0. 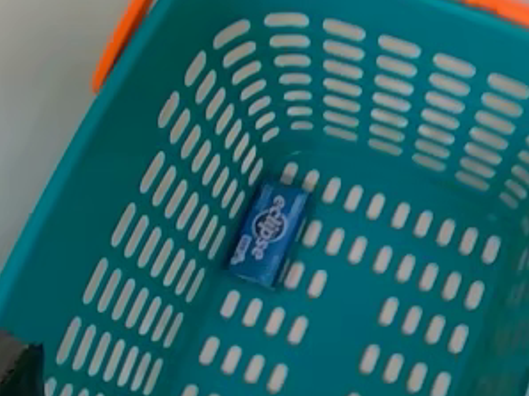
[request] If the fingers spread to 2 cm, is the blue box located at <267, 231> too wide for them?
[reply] yes
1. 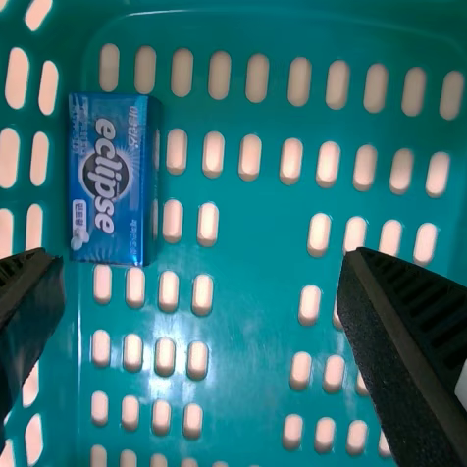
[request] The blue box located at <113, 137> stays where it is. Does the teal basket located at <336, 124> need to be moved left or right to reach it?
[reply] left
